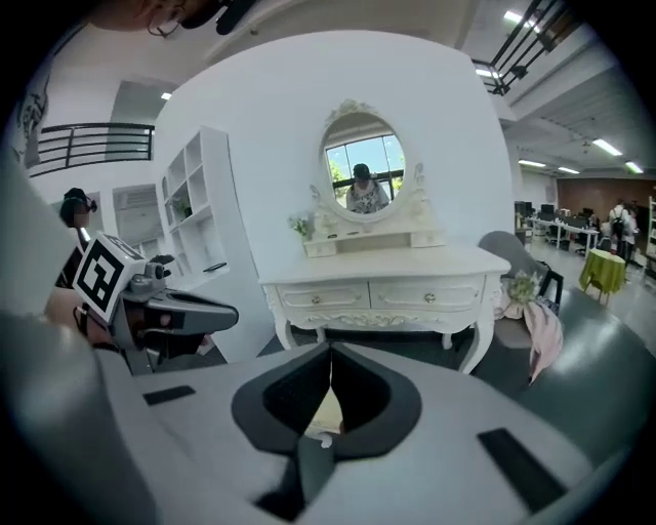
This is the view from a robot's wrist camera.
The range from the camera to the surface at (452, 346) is thirty-three inches.
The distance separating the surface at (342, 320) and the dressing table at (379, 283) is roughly eight inches.
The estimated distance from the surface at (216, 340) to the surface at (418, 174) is sixty-five inches.
